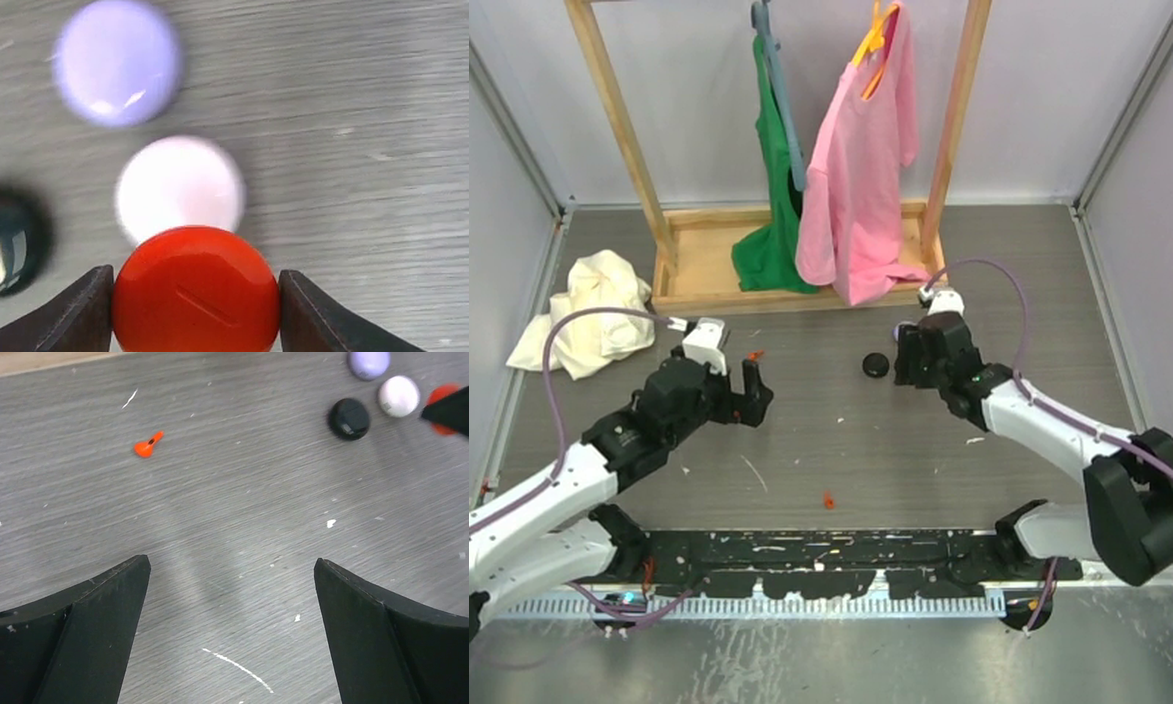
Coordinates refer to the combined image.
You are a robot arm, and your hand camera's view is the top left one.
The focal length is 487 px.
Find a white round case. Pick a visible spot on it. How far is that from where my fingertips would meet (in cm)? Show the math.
Where the fingertips would meet: pixel (196, 279), depth ≈ 14.9 cm
White round case: pixel (182, 182), depth ≈ 18.7 cm
Ahead = object depth - fingertip depth = 18.7 - 14.9 = 3.8 cm
Right of the fingertips ≈ -0.6 cm
Down from the fingertips ≈ -3.3 cm
Straight-line distance = √(ahead² + right² + down²) = √(3.8² + (-0.6)² + (-3.3)²) = 5.1 cm
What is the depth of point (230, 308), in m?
0.131
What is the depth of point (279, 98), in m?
0.197
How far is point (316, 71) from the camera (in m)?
0.194
